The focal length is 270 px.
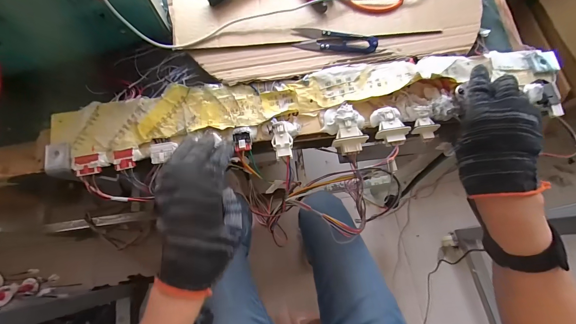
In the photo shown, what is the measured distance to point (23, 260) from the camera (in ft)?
2.838

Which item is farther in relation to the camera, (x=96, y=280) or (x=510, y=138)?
(x=96, y=280)

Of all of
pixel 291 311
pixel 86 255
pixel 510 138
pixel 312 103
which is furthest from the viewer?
pixel 86 255

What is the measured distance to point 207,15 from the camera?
0.394 m

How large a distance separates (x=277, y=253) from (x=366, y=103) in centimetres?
87.8

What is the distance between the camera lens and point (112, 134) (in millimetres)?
348

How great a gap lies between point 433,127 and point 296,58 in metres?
0.204

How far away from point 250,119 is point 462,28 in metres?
0.343

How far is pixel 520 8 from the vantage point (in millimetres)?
1007

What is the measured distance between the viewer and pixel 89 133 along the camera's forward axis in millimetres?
348

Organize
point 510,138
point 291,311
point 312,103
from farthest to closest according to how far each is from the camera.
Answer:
1. point 291,311
2. point 312,103
3. point 510,138

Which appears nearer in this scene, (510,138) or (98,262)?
(510,138)

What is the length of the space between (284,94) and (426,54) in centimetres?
21.3

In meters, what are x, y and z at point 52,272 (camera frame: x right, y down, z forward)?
(-0.840, 0.392, 0.952)

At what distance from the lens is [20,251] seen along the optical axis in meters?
0.851

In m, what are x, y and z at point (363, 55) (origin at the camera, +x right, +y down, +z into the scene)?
(0.107, -0.151, 0.379)

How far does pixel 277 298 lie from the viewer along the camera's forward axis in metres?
0.967

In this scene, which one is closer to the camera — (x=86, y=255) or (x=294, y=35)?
(x=294, y=35)

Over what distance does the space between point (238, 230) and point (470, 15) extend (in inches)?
18.13

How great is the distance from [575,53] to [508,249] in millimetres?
1011

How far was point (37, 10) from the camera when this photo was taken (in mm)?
307

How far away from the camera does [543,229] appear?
27.2cm

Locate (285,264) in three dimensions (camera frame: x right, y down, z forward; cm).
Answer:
(-1.0, 41.6, 108.5)
